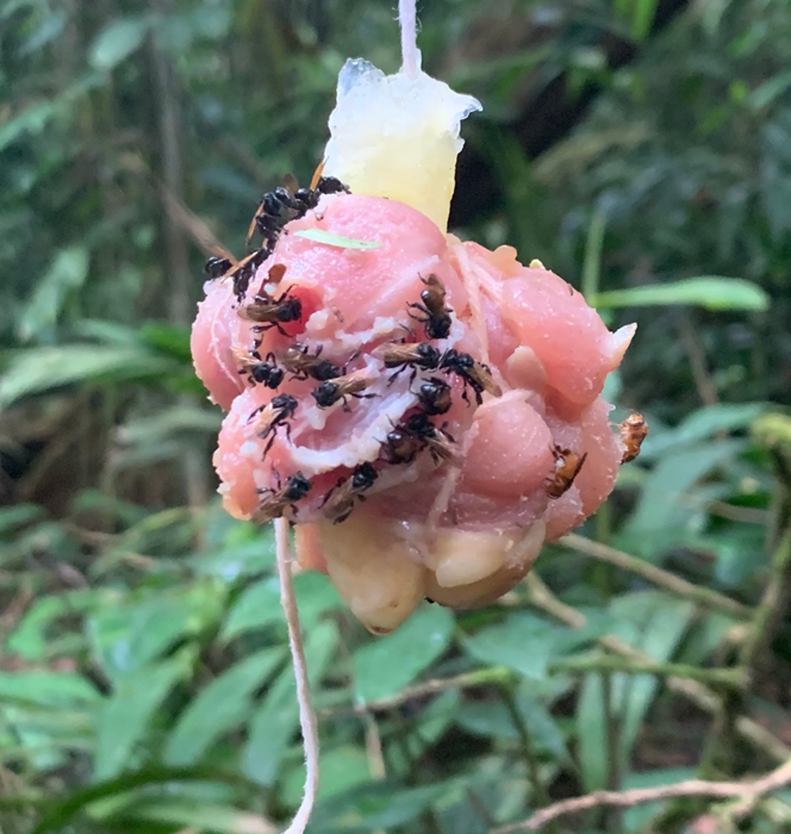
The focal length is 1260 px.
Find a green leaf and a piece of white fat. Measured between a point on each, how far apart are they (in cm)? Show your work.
Green leaf: at (691, 295), depth ≈ 34.6 cm
Piece of white fat: at (397, 137), depth ≈ 21.0 cm
Difference across the image ≈ 8.2 cm
Depth difference = 34.6 - 21.0 = 13.6 cm
Straight-line distance = √(difference across the image² + depth difference²) = √(8.2² + 13.6²) = 15.9 cm
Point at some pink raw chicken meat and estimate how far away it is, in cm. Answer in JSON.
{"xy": [482, 441], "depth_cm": 19.7}
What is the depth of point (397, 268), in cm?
19.5
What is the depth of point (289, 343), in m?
0.196
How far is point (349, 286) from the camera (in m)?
0.194
